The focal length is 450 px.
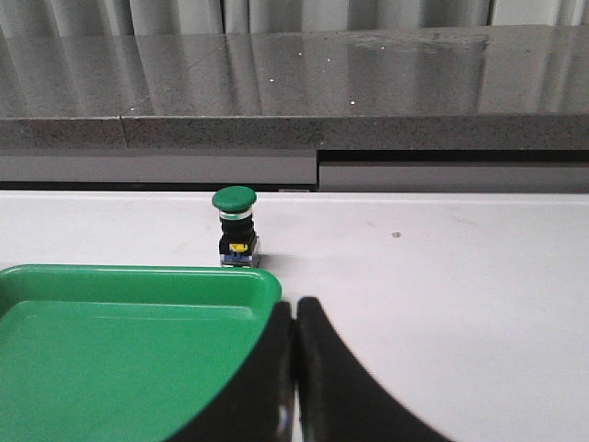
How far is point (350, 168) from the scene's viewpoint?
0.543 metres

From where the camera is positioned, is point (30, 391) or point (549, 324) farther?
point (549, 324)

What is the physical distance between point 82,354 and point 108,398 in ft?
0.169

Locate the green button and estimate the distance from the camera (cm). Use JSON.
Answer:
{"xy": [237, 225], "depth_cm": 38.8}

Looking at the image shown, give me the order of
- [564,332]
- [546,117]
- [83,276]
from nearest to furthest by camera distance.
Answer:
1. [564,332]
2. [83,276]
3. [546,117]

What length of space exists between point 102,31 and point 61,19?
8.6cm

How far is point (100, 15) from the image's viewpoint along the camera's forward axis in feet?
3.394

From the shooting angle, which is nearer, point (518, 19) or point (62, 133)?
point (62, 133)

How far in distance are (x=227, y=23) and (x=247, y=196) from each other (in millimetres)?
738

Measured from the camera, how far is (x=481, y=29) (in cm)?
93.9

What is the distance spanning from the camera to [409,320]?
14.11 inches

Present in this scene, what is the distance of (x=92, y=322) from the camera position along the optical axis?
0.368 metres

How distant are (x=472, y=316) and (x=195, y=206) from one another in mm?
321

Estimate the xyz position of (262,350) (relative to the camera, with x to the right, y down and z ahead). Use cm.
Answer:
(-0.6, 2.7, 8.7)

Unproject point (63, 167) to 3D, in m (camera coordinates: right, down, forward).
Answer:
(-0.287, -0.054, 0.574)

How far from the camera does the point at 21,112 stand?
21.39 inches

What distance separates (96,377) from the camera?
319 mm

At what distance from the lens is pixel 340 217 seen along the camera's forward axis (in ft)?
1.630
